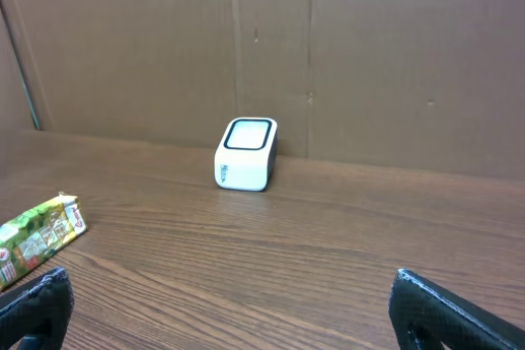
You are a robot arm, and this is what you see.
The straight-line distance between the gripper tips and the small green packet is 37.3 cm.
